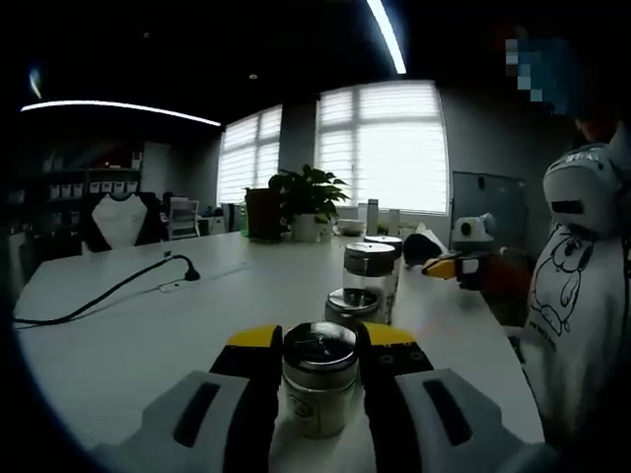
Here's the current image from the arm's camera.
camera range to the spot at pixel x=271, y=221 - 1.01 m.
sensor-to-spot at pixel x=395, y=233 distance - 1.17 m.
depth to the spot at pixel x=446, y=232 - 2.02 m.
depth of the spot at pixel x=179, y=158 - 4.00 m.
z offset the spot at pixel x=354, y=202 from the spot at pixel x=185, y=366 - 2.46 m.
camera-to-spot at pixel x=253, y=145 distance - 3.35 m.
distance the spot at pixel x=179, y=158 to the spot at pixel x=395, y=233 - 5.23 m.
